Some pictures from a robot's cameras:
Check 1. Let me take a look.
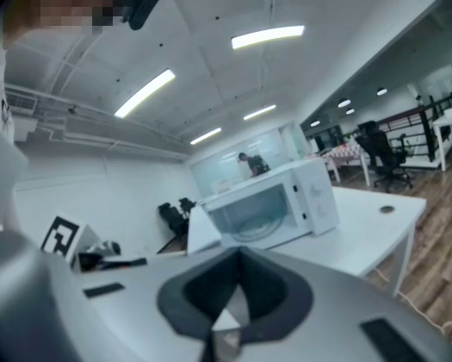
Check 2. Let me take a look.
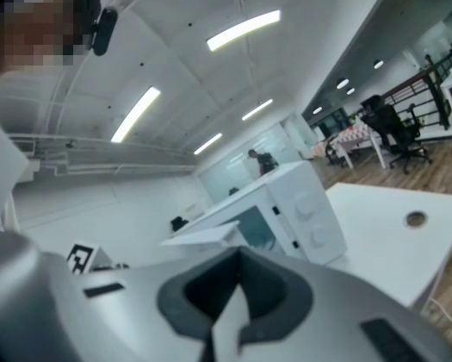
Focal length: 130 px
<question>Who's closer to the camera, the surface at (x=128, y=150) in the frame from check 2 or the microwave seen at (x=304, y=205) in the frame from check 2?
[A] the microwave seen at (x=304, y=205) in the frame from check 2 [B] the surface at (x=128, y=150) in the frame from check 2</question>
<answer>[A] the microwave seen at (x=304, y=205) in the frame from check 2</answer>
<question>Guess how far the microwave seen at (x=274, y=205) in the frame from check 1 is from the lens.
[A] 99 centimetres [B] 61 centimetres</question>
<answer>[B] 61 centimetres</answer>
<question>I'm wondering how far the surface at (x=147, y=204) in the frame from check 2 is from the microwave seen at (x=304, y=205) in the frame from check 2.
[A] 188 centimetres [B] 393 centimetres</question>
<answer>[B] 393 centimetres</answer>
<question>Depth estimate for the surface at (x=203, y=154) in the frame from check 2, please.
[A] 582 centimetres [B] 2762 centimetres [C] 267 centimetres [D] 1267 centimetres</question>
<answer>[A] 582 centimetres</answer>
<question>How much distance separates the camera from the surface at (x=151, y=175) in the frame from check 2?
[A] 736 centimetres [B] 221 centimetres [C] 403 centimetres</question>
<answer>[C] 403 centimetres</answer>
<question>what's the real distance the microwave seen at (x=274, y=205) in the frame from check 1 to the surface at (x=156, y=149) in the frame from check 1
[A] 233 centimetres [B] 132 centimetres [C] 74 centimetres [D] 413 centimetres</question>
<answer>[D] 413 centimetres</answer>
